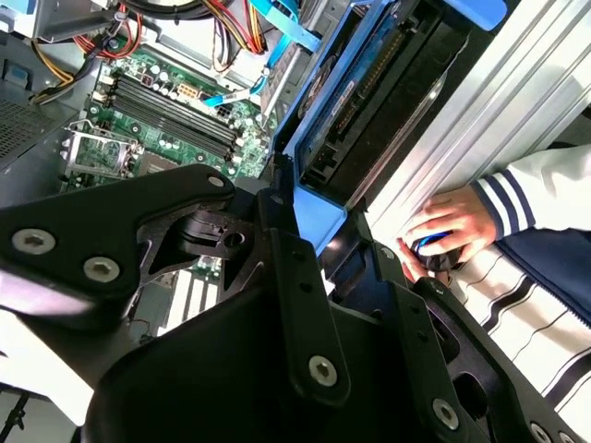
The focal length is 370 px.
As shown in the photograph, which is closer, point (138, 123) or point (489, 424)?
point (489, 424)

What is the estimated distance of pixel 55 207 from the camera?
0.07 meters

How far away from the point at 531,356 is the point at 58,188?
1.969ft

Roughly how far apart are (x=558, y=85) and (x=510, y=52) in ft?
0.27

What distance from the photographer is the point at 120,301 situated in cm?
6.4

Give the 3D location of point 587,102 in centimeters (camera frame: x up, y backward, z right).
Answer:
(14.5, -44.9, 36.5)

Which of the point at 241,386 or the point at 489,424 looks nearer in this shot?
the point at 241,386

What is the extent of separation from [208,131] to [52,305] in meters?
0.36

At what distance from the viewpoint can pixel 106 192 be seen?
8.2 centimetres

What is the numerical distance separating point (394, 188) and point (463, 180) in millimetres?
95

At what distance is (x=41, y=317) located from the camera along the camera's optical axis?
0.204 ft

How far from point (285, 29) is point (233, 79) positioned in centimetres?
19.1

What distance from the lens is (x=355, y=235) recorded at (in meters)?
0.13

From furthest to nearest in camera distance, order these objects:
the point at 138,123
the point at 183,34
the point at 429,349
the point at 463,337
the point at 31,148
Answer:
the point at 138,123 → the point at 183,34 → the point at 31,148 → the point at 463,337 → the point at 429,349

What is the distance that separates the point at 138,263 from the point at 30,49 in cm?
40.5

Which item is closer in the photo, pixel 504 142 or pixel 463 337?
pixel 463 337

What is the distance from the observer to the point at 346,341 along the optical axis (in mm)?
82

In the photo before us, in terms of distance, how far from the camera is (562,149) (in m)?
0.47

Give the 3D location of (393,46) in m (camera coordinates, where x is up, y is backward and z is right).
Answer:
(0.055, -0.115, 0.032)

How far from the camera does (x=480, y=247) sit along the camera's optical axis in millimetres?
492

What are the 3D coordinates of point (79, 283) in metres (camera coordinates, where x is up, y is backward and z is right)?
(-0.011, -0.061, -0.036)

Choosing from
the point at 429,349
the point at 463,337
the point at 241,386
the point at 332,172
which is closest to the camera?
the point at 241,386

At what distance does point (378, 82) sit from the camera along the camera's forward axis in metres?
0.12
